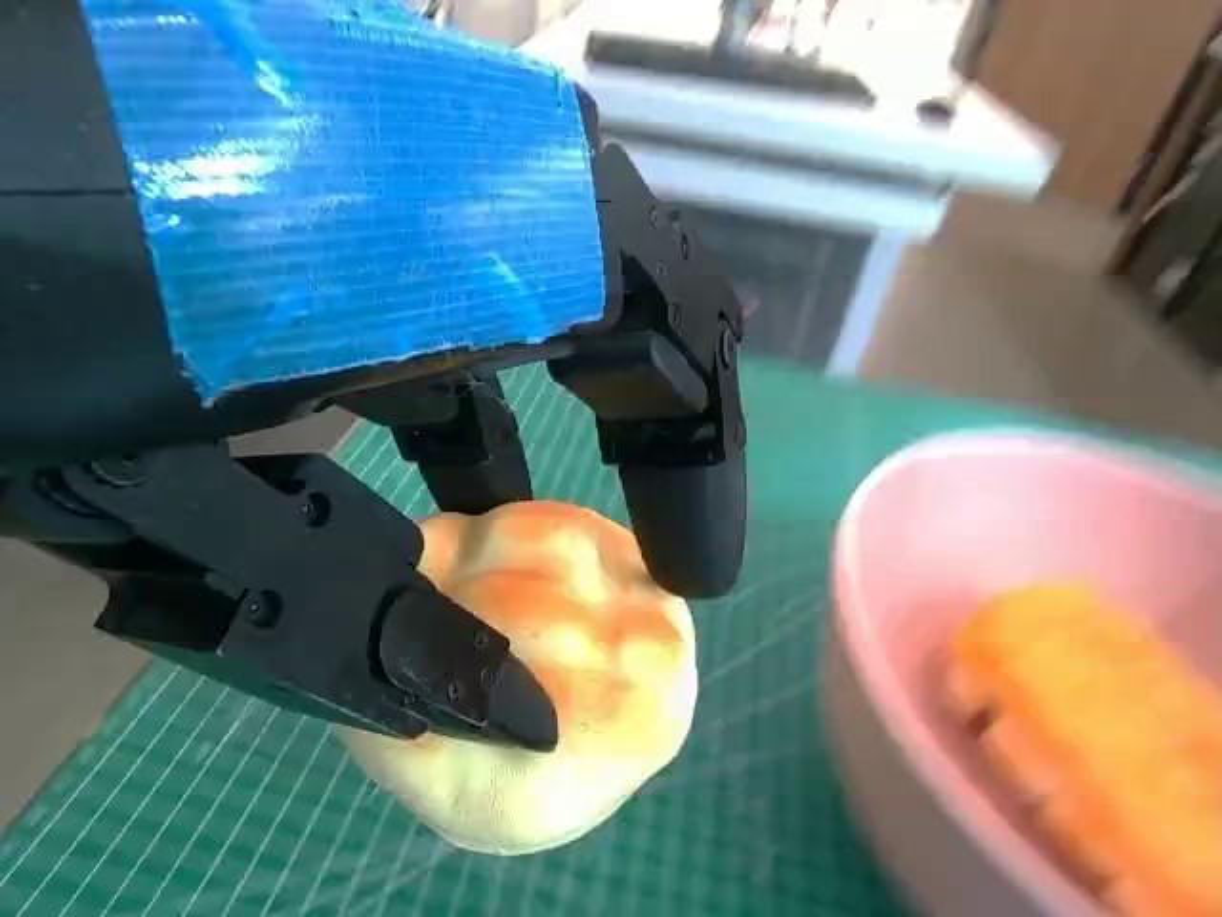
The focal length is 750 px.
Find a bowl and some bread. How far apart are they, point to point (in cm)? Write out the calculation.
Bowl: pixel (965, 516), depth ≈ 27.7 cm
Bread: pixel (1083, 707), depth ≈ 21.8 cm
Gap across the image ≈ 5.2 cm
Depth gap = 27.7 - 21.8 = 5.9 cm
Total distance = sqrt(gap across the image^2 + depth gap^2) = sqrt(5.2^2 + 5.9^2) = 7.9 cm
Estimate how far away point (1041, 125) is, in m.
3.025
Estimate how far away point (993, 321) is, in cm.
227.0
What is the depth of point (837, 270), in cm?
114.1
